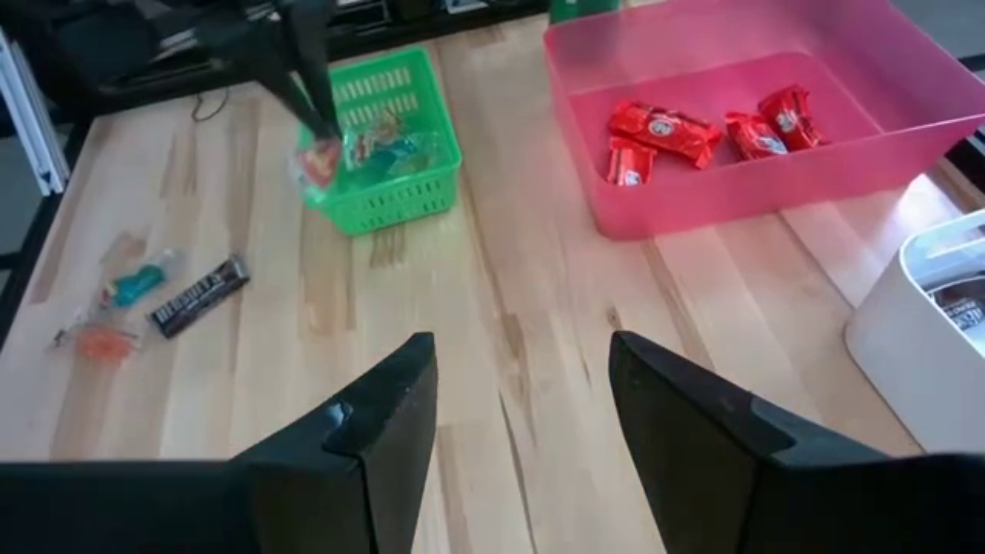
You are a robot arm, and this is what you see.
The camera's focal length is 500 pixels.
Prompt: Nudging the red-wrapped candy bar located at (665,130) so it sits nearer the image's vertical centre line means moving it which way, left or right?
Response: Left.

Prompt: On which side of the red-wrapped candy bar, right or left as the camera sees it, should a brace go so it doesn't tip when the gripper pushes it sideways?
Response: Right.

